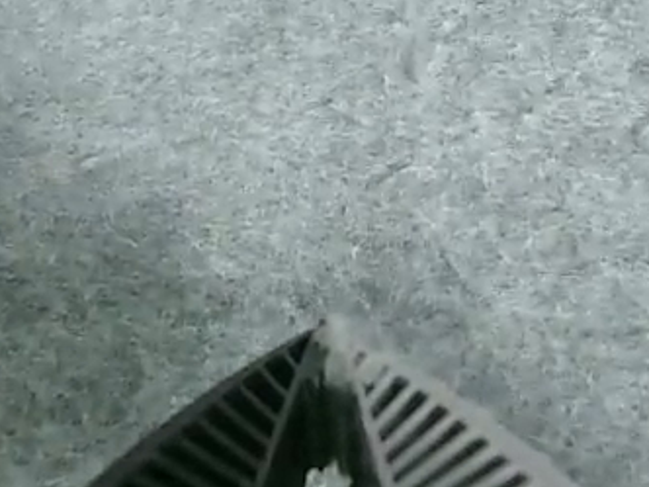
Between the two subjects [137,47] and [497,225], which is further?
[137,47]

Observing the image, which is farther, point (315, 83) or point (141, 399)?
point (315, 83)

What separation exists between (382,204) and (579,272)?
0.172 ft

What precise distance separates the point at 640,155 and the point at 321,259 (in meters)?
0.088

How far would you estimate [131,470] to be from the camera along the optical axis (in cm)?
10.0

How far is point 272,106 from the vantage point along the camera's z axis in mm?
243

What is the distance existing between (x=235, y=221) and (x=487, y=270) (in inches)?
2.58

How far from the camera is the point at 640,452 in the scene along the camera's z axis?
0.650ft

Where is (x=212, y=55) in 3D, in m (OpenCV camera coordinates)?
(-0.032, -0.053, 0.251)

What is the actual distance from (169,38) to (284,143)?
0.050 meters

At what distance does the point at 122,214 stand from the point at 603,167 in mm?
126

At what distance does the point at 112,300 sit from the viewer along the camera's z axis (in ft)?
0.728

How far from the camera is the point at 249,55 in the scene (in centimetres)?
25.0

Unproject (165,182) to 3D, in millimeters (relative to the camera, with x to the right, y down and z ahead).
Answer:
(-42, -16, 235)

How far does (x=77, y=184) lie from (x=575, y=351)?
0.135 metres

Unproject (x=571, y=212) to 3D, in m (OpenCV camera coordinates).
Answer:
(0.063, -0.008, 0.223)

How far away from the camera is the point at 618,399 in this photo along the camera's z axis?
0.203 metres

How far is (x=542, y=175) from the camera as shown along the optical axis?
0.747 feet

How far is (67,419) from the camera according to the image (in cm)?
21.0

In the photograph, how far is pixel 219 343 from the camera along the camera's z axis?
0.215 metres

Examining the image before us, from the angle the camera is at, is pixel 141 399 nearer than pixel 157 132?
Yes
